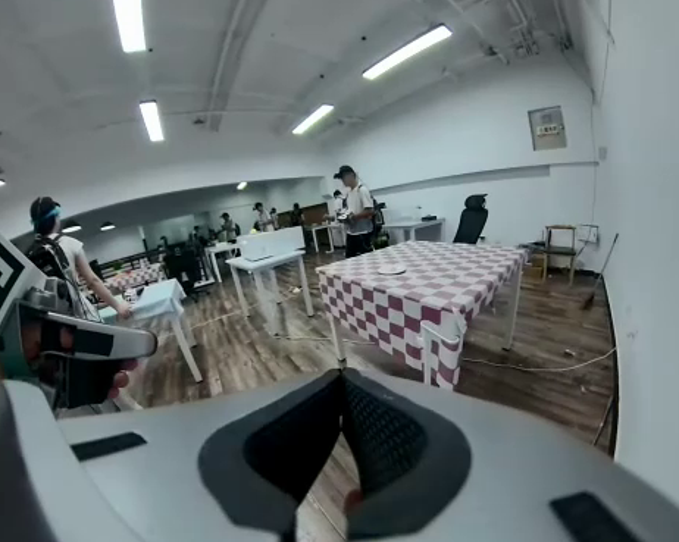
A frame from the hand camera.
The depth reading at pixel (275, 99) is 338 cm.
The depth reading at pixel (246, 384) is 150 cm.
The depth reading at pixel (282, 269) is 479 cm.
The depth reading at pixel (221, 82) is 247 cm.
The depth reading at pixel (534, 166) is 220 cm.
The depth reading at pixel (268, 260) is 209 cm.
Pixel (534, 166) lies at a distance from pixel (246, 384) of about 404 cm.
